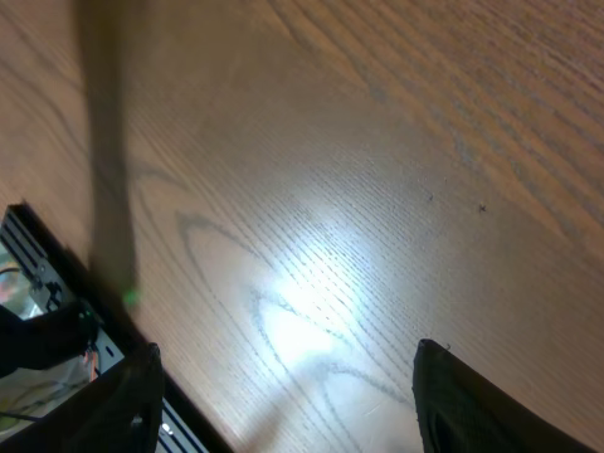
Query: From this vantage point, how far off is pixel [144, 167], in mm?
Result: 455 mm
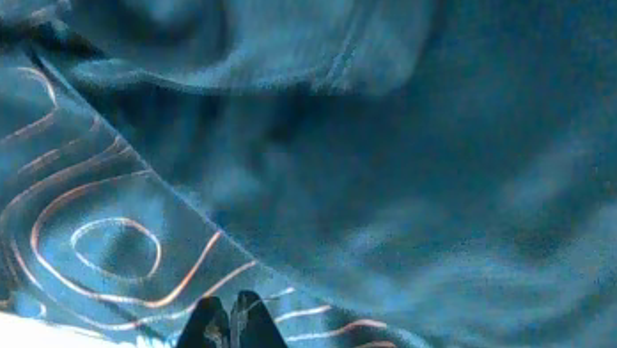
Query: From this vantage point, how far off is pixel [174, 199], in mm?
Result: 182 mm
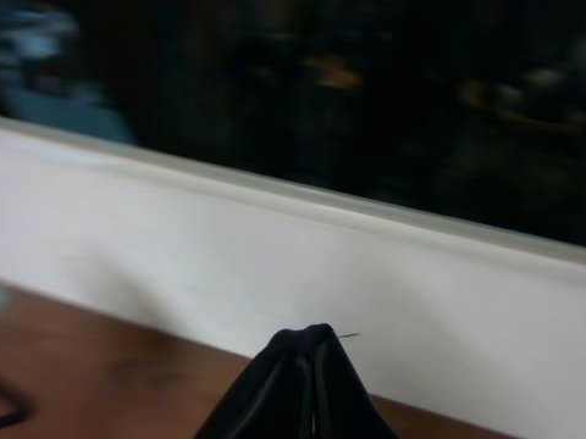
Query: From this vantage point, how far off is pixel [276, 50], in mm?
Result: 511 mm
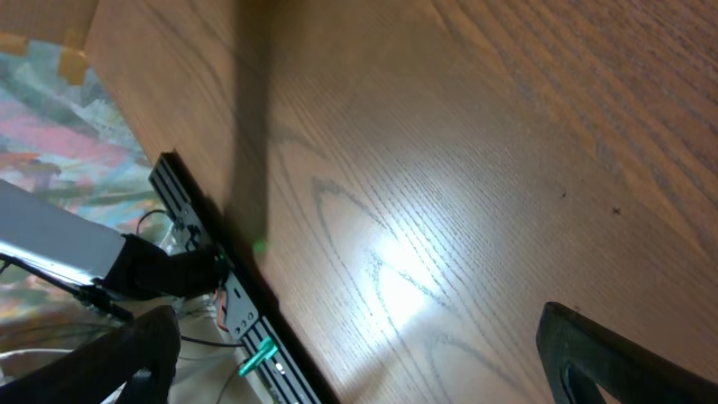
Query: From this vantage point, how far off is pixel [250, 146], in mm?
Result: 491 mm
